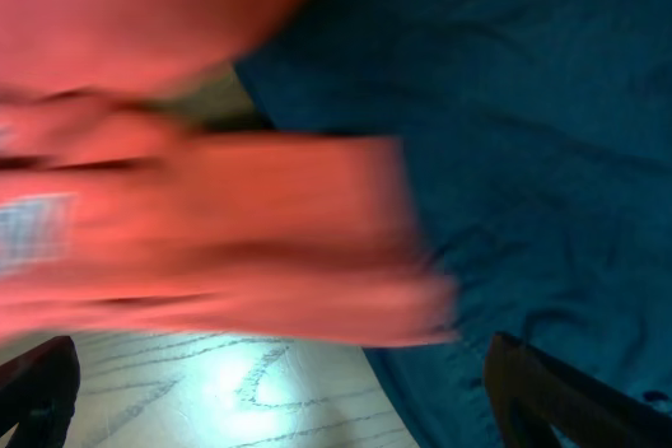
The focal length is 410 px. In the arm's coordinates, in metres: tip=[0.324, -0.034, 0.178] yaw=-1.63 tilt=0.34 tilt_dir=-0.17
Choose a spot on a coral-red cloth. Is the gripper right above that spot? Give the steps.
Coral-red cloth: pixel (75, 217)
Where the gripper would land: (268, 248)
Gap right in the image ≈ -0.126 m
Gap up in the image ≈ 0.019 m
Image right, in the arm's axes = (cos(yaw), sin(yaw)) = (cos(-1.63), sin(-1.63)) = (-0.059, -0.998)
Image up, in the arm's axes = (-sin(yaw), cos(yaw)) = (0.998, -0.059)
Move = gap right · image right + gap up · image up = -0.126 · (-0.059, -0.998) + 0.019 · (0.998, -0.059) = (0.026, 0.125) m
Target = tip + move = (0.324, -0.034) + (0.026, 0.125) = (0.350, 0.091) m
Distance to move = √(0.026² + 0.125²) = 0.128 m
Lined up (within 0.02 m)? 0.128 ≥ 0.02, so no
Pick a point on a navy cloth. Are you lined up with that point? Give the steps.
Navy cloth: pixel (523, 80)
Where the gripper would land: (268, 248)
Gap right in the image ≈ 0.156 m
Gap up in the image ≈ 0.104 m
Image right, in the arm's axes = (cos(yaw), sin(yaw)) = (cos(-1.63), sin(-1.63)) = (-0.059, -0.998)
Image up, in the arm's axes = (-sin(yaw), cos(yaw)) = (0.998, -0.059)
Move = gap right · image right + gap up · image up = 0.156 · (-0.059, -0.998) + 0.104 · (0.998, -0.059) = (0.095, -0.162) m
Target = tip + move = (0.324, -0.034) + (0.095, -0.162) = (0.419, -0.196) m
Distance to move = √(0.095² + (-0.162)²) = 0.188 m
Lined up (within 0.02 m)? 0.188 ≥ 0.02, so no
